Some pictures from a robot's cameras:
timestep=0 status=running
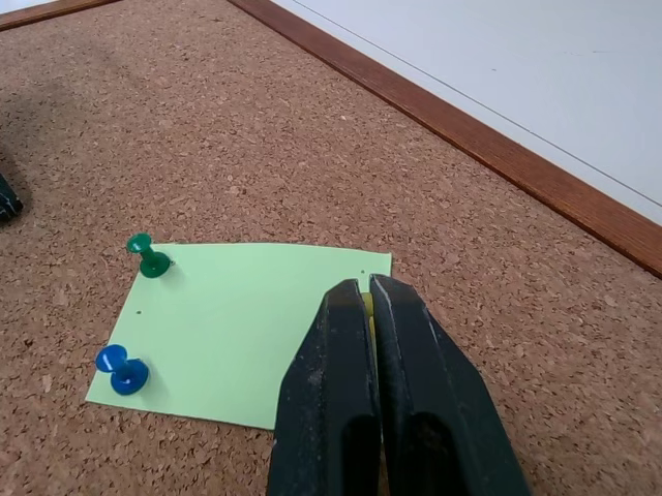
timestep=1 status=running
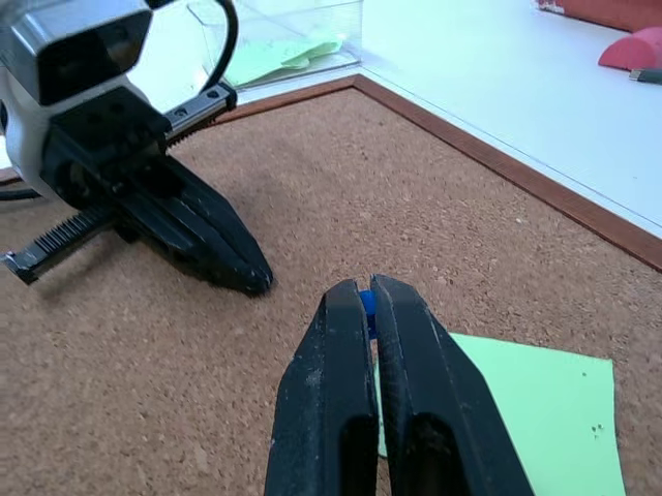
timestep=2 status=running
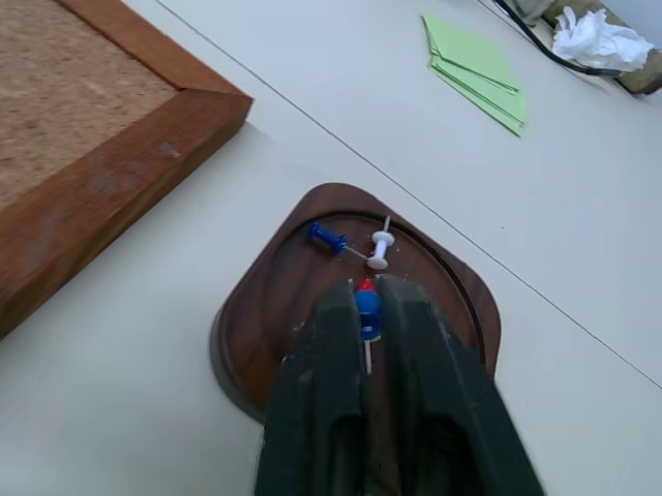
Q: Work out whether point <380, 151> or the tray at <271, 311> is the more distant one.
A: Point <380, 151>
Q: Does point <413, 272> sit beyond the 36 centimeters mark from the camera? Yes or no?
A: No
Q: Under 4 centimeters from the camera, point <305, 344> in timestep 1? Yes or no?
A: No
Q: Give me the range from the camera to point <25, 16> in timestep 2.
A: 13.2 centimeters
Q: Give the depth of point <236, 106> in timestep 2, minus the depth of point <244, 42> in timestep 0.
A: -6.5 centimeters
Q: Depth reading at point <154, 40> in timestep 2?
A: 14.9 centimeters
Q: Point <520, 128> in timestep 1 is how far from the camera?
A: 28.0 centimeters
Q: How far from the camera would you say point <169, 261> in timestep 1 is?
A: 18.6 centimeters
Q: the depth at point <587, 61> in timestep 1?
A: 36.9 centimeters
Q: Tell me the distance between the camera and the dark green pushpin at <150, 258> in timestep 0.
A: 11.9 centimeters
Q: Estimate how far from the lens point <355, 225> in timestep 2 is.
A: 15.4 centimeters
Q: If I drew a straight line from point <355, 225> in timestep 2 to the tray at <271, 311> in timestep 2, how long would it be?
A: 5.1 centimeters
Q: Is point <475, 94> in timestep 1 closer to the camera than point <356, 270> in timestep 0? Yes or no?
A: No
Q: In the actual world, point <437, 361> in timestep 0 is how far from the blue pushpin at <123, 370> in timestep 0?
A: 7.6 centimeters
